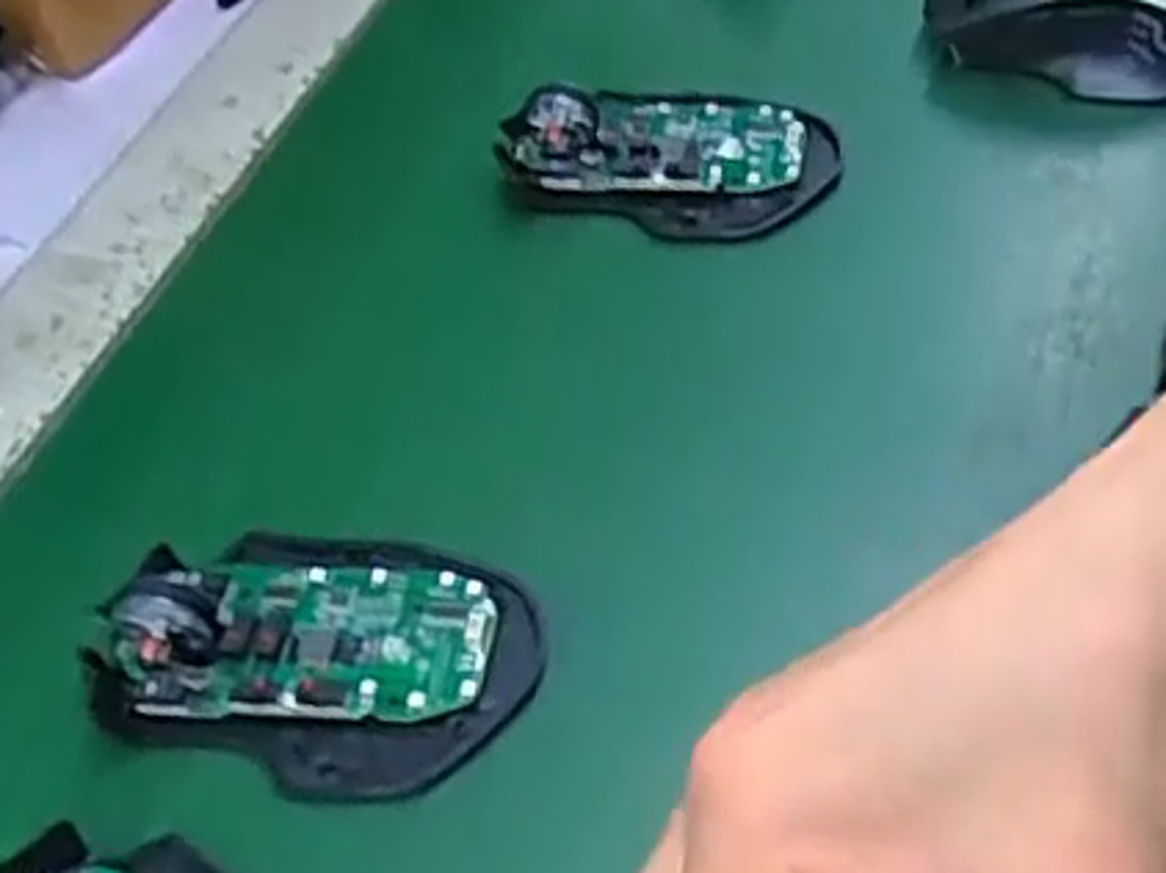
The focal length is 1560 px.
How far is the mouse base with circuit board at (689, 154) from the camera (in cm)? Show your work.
Edges: (493, 152), (842, 176)
Real span ~ 12.2 cm
Span in the image = sqrt((842 - 493)**2 + (176 - 152)**2) = 350 px
Depth = focal length * real span / span in the image = 1560 * 12.2 / 350 = 54.4 cm
